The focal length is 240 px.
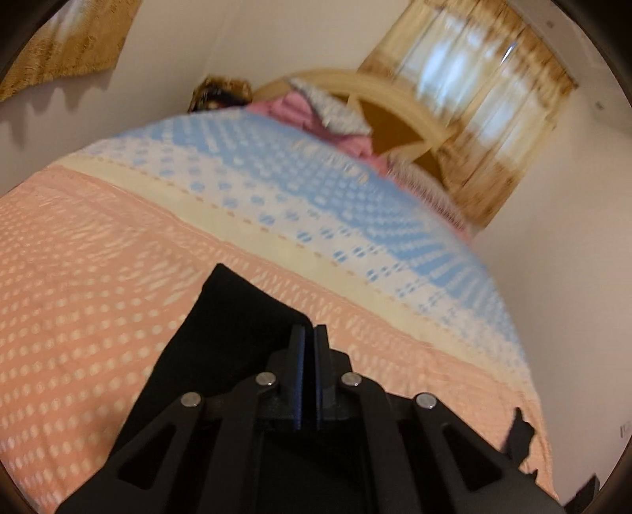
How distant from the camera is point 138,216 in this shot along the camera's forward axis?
0.905 feet

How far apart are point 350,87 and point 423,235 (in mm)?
1183

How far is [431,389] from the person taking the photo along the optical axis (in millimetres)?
320

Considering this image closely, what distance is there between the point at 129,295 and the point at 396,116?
1.72 metres

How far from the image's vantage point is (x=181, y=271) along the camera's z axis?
0.26 m

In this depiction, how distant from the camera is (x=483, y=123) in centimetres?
118.0

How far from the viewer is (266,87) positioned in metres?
1.31

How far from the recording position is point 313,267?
38.3 cm

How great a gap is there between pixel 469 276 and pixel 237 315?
3.133 ft

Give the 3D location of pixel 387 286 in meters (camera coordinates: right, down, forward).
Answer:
(0.151, 0.031, 0.454)

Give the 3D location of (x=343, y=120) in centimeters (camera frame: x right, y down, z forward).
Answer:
(17.3, -74.7, 103.9)

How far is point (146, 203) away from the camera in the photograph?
0.986ft

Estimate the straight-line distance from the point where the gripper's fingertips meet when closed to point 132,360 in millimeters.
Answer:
172

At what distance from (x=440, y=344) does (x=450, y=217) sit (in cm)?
124.8

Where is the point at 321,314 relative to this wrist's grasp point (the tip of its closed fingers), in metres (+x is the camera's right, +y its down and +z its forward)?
(0.017, 0.026, 0.197)

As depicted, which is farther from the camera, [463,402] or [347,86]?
[347,86]

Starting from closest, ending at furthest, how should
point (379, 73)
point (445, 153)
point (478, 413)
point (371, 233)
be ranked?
point (478, 413) → point (371, 233) → point (379, 73) → point (445, 153)

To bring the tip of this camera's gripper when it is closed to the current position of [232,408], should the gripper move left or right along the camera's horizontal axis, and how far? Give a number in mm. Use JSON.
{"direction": "left", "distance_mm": 22}

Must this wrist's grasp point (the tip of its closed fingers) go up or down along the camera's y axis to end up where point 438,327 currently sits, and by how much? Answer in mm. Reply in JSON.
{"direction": "down", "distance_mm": 86}

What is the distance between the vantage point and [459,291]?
0.65m

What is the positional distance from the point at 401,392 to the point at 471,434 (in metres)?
0.29

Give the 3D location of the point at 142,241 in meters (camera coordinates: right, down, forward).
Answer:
(-0.212, -0.036, 0.256)

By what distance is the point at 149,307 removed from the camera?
0.694ft

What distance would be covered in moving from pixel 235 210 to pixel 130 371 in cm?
30.0

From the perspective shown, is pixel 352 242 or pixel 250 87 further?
pixel 250 87

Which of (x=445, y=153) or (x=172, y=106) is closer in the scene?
(x=172, y=106)

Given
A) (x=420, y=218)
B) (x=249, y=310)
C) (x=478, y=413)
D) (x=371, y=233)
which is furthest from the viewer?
(x=420, y=218)
